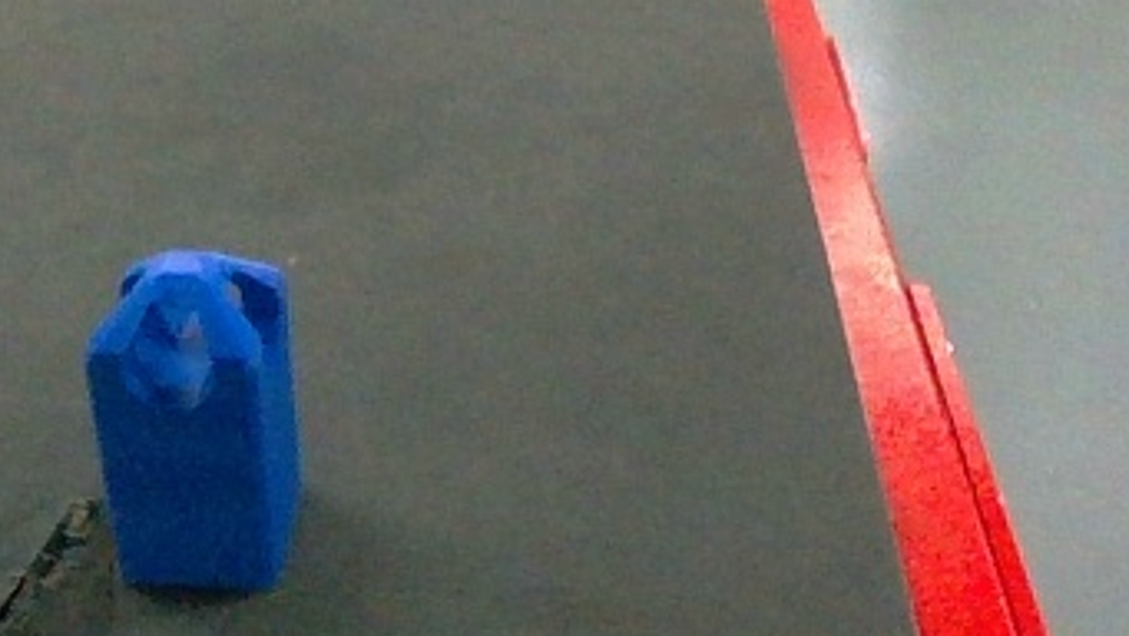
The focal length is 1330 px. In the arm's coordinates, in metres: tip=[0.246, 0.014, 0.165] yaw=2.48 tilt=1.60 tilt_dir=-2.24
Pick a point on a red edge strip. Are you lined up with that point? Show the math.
Red edge strip: pixel (888, 319)
Going straight down, the gripper lands: below the image
Error right in the image: about 0.140 m
Error up in the image: about 0.361 m
Image right, in the arm's axes = (cos(yaw), sin(yaw)) = (cos(2.48), sin(2.48)) = (-0.789, 0.614)
Image up, in the arm's axes = (-sin(yaw), cos(yaw)) = (-0.614, -0.789)
Move = error right * image right + error up * image up = 0.140 * (-0.789, 0.614) + 0.361 * (-0.614, -0.789) = (-0.332, -0.199) m
Target = tip + move = (0.246, 0.014) + (-0.332, -0.199) = (-0.086, -0.185) m
Distance to move = sqrt((-0.332)^2 + (-0.199)^2) = 0.387 m
Lined up (within 0.02 m)? 0.387 >= 0.02, so no
